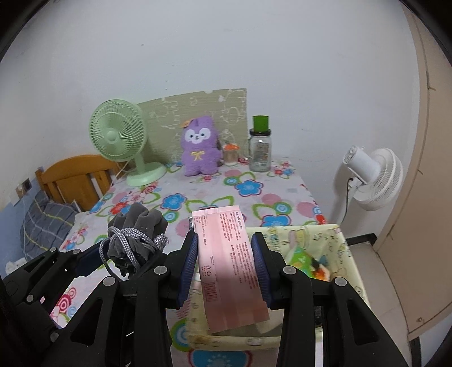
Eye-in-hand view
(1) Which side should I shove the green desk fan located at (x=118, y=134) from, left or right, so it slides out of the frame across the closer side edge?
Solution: right
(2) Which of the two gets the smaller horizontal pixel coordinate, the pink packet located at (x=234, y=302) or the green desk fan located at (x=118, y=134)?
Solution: the green desk fan
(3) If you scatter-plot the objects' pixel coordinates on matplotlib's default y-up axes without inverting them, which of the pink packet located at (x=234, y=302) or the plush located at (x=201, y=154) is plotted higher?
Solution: the pink packet
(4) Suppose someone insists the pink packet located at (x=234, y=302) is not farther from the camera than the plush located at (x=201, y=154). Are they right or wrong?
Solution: right
